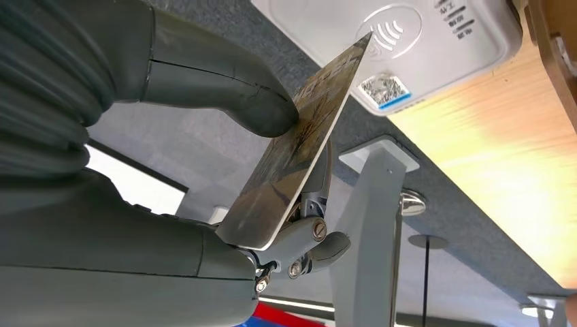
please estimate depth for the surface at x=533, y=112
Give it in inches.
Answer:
The camera is 7.5 inches from the surface at x=533, y=112.
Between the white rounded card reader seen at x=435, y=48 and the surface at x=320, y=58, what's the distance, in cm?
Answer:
Close to 5.8 centimetres.
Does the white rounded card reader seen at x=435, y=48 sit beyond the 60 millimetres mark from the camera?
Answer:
Yes.
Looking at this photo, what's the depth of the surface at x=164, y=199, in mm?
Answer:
Its depth is about 2450 millimetres.
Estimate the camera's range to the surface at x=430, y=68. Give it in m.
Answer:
Looks like 0.150 metres.
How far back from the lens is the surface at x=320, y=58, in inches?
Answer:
Somewhere near 6.4 inches.
